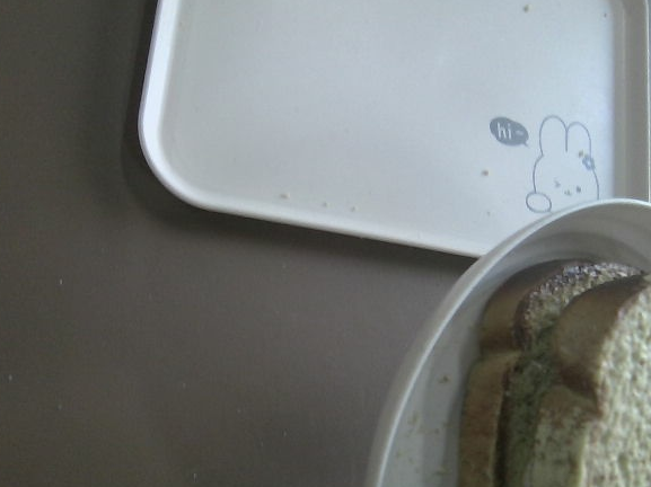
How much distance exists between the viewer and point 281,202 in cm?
25.4

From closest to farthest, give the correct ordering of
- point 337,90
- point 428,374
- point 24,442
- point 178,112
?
point 428,374 → point 24,442 → point 178,112 → point 337,90

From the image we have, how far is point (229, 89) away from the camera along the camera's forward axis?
252 millimetres

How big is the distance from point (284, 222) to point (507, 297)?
0.362 feet

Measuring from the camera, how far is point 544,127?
0.324 meters

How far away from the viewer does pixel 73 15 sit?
0.231 meters

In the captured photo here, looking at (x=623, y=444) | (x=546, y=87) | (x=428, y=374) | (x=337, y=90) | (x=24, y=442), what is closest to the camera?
(x=623, y=444)

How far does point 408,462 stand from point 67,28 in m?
0.223

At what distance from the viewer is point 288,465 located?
0.242m

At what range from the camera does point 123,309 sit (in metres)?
0.224

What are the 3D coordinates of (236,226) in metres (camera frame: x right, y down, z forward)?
(-0.042, -0.008, 0.246)

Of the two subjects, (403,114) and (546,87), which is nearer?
(403,114)

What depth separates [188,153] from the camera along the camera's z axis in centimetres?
24.0

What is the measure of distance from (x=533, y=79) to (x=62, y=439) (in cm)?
31.7

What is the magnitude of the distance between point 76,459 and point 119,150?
130 millimetres

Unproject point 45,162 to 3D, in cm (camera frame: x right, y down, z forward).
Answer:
(-11.7, -3.4, 22.0)

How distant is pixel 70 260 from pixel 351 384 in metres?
0.140

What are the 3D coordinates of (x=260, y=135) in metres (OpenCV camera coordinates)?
(-0.032, -0.052, 0.254)

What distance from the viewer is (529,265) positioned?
0.190 metres

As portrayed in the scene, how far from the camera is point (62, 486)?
0.681 feet

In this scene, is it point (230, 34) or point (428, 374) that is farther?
point (230, 34)

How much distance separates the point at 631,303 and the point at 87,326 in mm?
199

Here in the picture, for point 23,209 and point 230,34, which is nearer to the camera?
point 23,209
